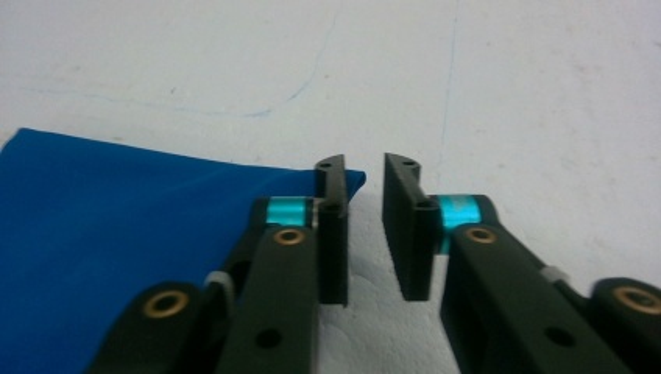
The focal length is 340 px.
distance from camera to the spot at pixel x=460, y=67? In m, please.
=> 0.177 m
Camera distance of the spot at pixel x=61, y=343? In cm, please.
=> 11.6 cm
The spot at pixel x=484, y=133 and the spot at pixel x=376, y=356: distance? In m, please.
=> 0.105 m
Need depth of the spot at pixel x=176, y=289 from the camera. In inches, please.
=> 2.3 in
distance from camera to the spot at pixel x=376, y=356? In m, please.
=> 0.108 m
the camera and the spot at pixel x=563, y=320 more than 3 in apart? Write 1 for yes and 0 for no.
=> 0
